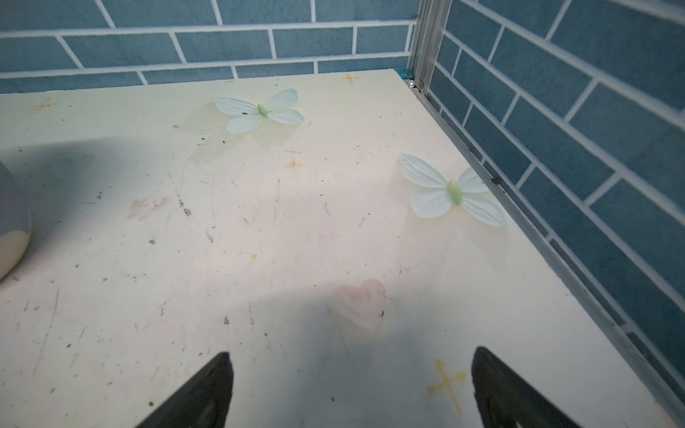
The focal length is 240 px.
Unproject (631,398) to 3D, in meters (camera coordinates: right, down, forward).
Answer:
(0.175, 0.102, 0.147)

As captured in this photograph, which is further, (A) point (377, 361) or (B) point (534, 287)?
(B) point (534, 287)

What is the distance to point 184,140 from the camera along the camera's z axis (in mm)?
263

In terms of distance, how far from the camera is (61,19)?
0.922 ft

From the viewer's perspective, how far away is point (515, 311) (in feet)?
0.569

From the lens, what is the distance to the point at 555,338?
16.5cm

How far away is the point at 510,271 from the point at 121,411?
0.869 feet

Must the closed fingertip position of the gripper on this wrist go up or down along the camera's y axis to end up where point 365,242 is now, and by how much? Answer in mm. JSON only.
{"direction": "up", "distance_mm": 34}

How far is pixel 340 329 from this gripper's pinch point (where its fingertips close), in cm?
6.5

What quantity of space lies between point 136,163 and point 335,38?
11.99 inches

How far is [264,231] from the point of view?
7.81 inches

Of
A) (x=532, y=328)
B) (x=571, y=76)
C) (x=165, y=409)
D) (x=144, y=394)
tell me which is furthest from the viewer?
(x=571, y=76)

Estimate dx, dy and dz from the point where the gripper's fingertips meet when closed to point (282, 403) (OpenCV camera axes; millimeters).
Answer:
(-35, 44, 39)

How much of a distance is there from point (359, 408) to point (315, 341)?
4.2cm

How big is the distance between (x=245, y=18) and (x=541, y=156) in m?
0.395

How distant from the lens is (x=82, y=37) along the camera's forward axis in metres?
0.297

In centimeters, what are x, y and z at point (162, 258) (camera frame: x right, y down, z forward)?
(-13.8, 2.6, 17.9)

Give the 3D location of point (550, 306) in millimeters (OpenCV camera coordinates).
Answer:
(151, 59, 178)

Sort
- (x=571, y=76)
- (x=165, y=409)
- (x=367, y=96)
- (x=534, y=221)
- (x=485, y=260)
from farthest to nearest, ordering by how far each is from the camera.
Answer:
1. (x=367, y=96)
2. (x=534, y=221)
3. (x=571, y=76)
4. (x=485, y=260)
5. (x=165, y=409)

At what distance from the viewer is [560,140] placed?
24.1cm

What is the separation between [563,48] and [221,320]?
35.9cm

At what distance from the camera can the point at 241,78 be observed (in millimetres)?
363

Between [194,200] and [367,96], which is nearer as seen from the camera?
[194,200]

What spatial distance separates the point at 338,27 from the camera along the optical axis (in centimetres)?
35.2

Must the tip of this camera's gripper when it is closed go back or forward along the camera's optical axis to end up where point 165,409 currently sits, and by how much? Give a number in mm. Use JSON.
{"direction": "back", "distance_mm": 29}

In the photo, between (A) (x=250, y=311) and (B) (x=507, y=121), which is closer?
(A) (x=250, y=311)

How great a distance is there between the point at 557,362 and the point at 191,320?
0.238 metres
